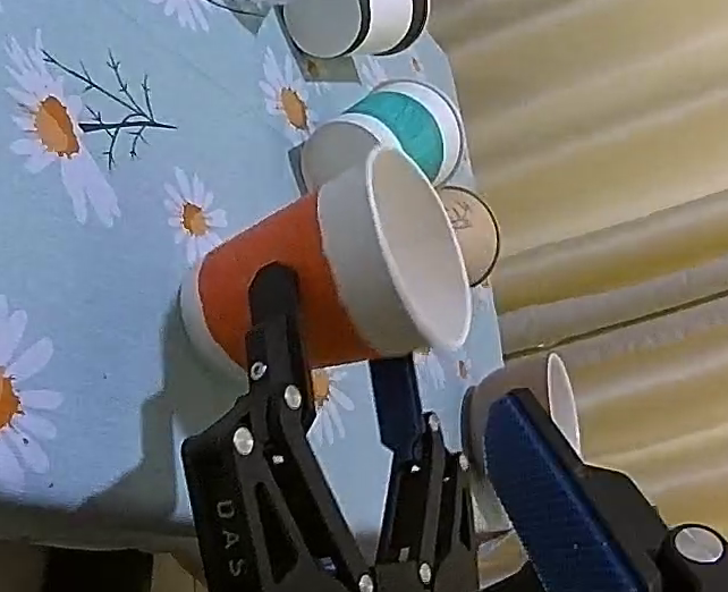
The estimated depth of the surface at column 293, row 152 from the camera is 37.5 centimeters.
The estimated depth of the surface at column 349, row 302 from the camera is 22.3 centimeters.
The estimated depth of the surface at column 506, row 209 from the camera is 122.5 centimeters.
